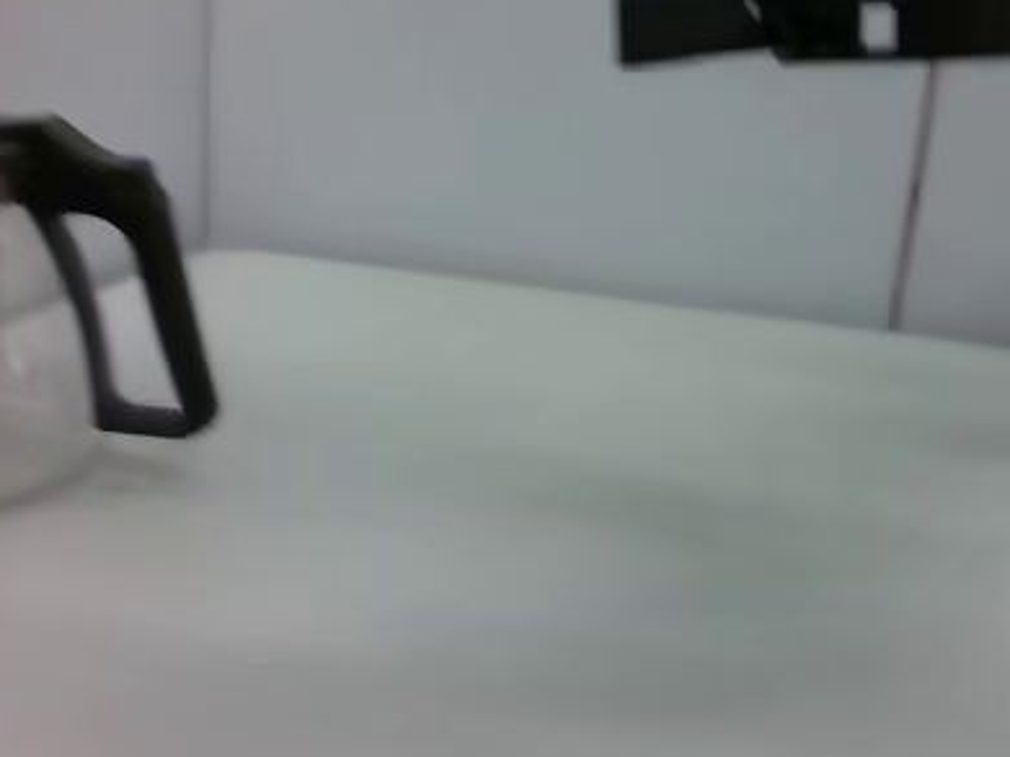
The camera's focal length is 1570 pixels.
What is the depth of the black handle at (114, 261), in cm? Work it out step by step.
Actual size ~ 10.7 cm
Endpoints: (63, 120), (178, 438)
Apparent size = sqrt((178 - 63)**2 + (438 - 120)**2) = 338 px
Depth = focal length * actual size / apparent size = 1570 * 10.7 / 338 = 49.7 cm
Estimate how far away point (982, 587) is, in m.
0.496
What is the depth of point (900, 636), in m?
0.458
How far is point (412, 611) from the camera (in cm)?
45.1
